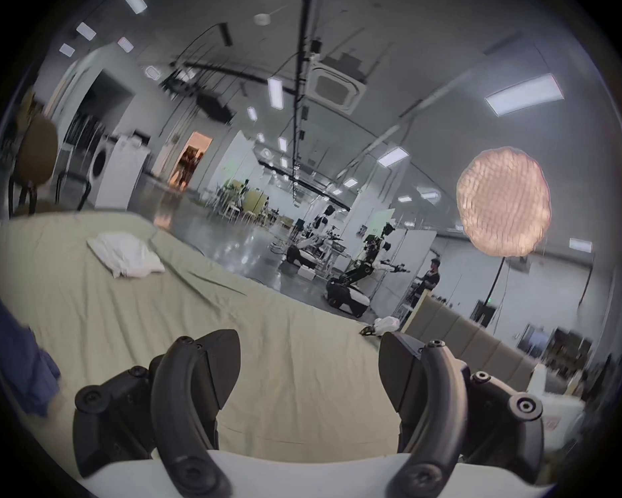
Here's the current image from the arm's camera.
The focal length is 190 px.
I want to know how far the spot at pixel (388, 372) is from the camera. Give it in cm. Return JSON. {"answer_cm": 8.6}
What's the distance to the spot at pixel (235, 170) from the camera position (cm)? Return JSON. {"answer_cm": 637.7}
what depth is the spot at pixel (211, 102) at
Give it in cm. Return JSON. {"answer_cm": 435.9}
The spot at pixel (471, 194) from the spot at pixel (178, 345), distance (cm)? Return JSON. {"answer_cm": 174.0}
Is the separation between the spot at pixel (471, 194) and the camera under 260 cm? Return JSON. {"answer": true}
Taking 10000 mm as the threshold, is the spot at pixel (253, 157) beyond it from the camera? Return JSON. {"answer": false}
